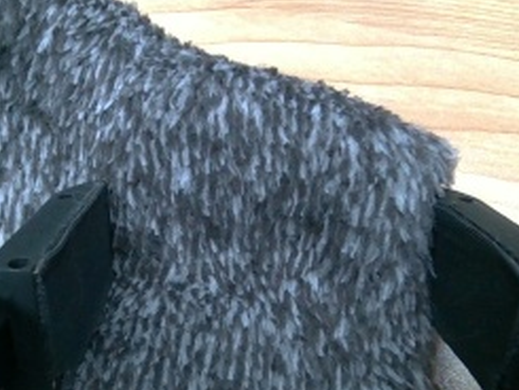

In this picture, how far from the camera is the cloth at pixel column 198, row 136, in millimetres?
Depth: 87 millimetres.
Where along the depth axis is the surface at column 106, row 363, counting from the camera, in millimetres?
76 millimetres.
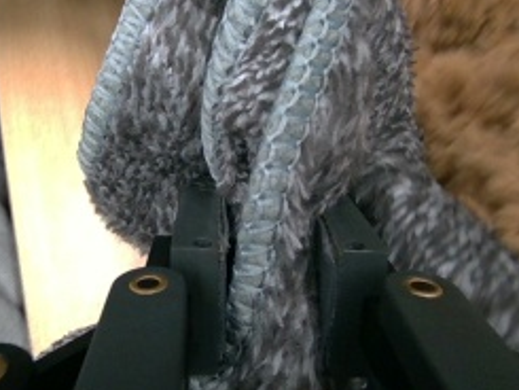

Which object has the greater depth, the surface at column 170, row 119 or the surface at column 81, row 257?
That's the surface at column 81, row 257.
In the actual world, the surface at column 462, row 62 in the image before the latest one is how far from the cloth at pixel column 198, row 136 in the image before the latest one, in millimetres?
About 96 millimetres apart.
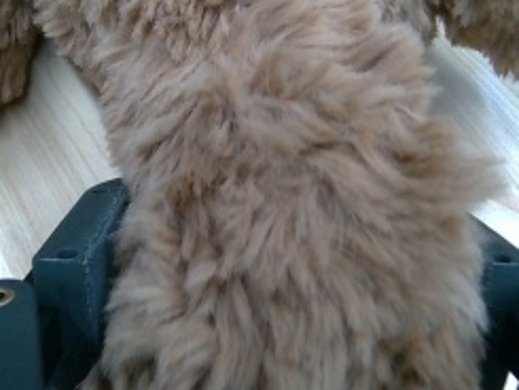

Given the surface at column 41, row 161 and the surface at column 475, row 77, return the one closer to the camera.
Going with the surface at column 41, row 161.
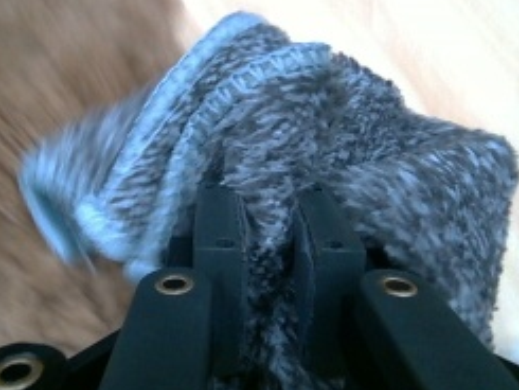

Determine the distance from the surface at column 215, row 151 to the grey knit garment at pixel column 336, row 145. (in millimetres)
~34 millimetres
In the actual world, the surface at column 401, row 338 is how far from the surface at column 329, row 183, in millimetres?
Best guess: 56 millimetres.
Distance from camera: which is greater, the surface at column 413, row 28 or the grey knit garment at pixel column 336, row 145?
The surface at column 413, row 28 sits farther back.
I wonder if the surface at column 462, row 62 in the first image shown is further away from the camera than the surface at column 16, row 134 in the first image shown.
yes
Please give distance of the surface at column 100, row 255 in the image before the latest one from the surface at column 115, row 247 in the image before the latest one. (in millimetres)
That's roughly 5 millimetres.
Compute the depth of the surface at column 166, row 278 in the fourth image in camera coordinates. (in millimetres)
74 millimetres.
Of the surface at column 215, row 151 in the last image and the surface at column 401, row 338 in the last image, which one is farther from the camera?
The surface at column 215, row 151 in the last image is the more distant one.
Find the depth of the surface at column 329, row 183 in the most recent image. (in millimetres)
About 114 millimetres.
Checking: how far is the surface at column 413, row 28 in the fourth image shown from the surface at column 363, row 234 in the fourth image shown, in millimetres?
That's roughly 242 millimetres.
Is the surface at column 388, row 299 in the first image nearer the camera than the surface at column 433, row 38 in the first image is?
yes
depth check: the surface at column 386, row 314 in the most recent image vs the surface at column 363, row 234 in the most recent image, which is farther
The surface at column 363, row 234 in the most recent image is further.
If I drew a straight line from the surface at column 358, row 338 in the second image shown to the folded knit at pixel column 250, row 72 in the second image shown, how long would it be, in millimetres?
Somewhere around 50 millimetres.
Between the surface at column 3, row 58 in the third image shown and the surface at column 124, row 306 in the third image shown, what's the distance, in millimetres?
Roughly 107 millimetres.
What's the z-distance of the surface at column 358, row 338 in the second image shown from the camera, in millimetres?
The surface at column 358, row 338 in the second image shown sits about 81 millimetres away.
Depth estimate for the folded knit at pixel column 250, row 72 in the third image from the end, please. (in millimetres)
Looks like 82 millimetres.
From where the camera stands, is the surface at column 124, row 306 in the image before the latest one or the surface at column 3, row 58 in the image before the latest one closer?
It's the surface at column 124, row 306 in the image before the latest one.
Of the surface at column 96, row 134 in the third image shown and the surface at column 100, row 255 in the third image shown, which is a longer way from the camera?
The surface at column 96, row 134 in the third image shown is further.
